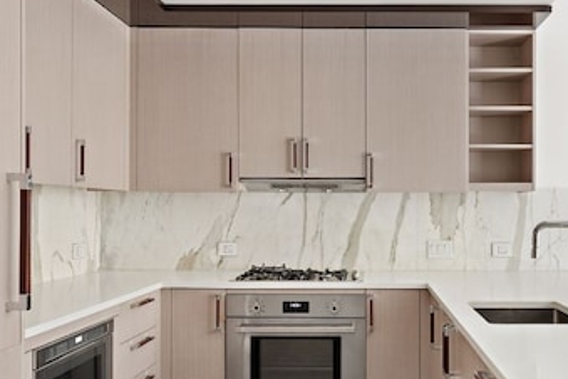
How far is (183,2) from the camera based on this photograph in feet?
11.5

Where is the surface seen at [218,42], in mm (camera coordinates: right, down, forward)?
(-388, -866, 3711)

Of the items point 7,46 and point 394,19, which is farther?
point 394,19

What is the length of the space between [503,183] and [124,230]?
2.37 meters

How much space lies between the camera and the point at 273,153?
3.67 meters

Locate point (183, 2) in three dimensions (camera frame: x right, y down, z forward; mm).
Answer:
(-560, -1036, 3492)

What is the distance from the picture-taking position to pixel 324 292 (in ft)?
10.9

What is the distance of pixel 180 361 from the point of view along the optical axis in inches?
131

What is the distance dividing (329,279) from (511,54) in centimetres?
190

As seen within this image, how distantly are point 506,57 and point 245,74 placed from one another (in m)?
1.69

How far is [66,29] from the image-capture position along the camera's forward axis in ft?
9.47

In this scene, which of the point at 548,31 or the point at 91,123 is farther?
the point at 548,31

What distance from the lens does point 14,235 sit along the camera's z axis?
1.63 meters

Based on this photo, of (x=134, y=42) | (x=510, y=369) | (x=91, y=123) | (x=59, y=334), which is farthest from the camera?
(x=134, y=42)

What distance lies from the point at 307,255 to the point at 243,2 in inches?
62.1

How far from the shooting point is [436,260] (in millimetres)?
3885

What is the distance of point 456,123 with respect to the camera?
3655 mm

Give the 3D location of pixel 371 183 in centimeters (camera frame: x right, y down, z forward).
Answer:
(51, -3, 365)

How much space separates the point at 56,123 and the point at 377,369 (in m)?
2.06

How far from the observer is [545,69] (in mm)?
3915

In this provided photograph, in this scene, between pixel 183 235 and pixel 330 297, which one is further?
pixel 183 235

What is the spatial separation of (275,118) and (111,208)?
123 cm

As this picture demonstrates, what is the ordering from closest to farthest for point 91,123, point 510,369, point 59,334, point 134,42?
point 510,369
point 59,334
point 91,123
point 134,42
